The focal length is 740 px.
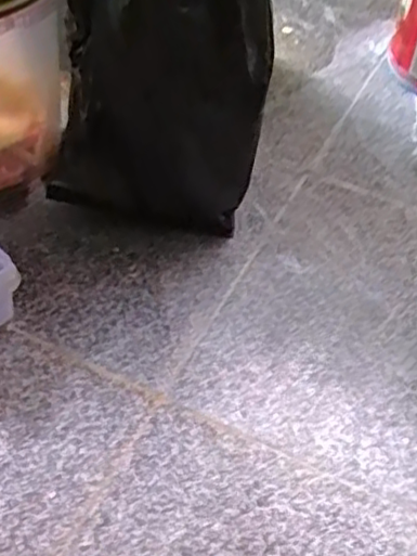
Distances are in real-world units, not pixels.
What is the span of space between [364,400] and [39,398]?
9.71 inches

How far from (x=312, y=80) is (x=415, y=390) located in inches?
16.21

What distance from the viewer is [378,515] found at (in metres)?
0.505

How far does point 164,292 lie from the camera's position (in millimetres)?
630

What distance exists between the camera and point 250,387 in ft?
1.869

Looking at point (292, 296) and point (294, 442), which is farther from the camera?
point (292, 296)

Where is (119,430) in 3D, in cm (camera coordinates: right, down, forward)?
(-6.5, 11.3, 53.9)

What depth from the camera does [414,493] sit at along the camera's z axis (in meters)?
0.517

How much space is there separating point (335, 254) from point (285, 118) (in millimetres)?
195

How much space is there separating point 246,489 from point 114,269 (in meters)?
0.231

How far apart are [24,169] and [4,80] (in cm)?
11.0

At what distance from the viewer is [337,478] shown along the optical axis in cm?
52.2

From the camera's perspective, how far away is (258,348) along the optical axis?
59.7cm

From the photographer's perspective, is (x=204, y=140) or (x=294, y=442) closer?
(x=294, y=442)

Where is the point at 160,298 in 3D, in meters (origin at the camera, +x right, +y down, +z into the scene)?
(-0.040, 0.017, 0.624)

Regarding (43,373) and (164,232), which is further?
(164,232)

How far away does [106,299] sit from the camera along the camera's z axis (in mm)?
621

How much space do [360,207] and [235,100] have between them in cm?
20.1

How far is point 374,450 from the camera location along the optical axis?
0.537 meters

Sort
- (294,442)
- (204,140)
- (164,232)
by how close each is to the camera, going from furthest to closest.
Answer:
(164,232) > (204,140) > (294,442)

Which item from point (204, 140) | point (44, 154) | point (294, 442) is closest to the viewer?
point (294, 442)

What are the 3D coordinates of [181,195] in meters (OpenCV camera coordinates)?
(-0.023, -0.069, 0.632)

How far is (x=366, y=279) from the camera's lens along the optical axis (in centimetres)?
65.2
